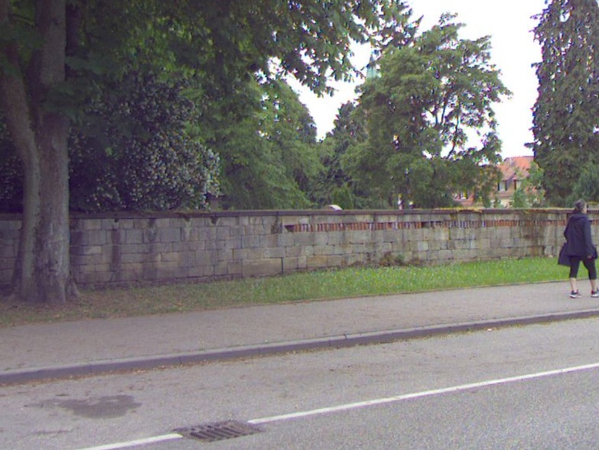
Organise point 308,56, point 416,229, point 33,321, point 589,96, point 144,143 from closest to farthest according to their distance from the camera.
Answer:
point 33,321, point 308,56, point 144,143, point 416,229, point 589,96

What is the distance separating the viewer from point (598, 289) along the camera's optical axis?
1427 cm

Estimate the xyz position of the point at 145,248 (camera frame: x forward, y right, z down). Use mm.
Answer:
(15108, -2894, 410)

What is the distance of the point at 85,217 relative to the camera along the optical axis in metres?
14.5

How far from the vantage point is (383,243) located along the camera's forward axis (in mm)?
18662

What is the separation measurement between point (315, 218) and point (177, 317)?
707 centimetres

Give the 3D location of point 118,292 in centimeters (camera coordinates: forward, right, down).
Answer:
(1290, -291, 103)

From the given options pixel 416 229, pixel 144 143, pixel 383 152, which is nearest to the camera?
pixel 144 143

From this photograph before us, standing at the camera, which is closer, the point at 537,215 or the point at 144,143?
the point at 144,143

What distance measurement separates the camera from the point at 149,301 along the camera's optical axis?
12.2 metres

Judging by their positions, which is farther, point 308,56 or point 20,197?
point 308,56

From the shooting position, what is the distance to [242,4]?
15.7m

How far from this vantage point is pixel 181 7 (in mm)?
17019

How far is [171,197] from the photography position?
1646 centimetres

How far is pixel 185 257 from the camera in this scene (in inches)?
613

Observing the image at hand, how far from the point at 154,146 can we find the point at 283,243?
3.44 m

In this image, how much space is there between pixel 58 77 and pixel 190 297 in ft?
12.2

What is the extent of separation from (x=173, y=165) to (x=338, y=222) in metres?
4.22

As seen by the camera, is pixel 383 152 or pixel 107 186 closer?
pixel 107 186

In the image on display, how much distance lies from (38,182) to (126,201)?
3.13 m

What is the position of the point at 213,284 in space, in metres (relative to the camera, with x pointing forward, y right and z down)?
(13.90, -1.50, 0.97)

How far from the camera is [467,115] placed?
5889 centimetres

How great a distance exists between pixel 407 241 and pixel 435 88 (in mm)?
43552
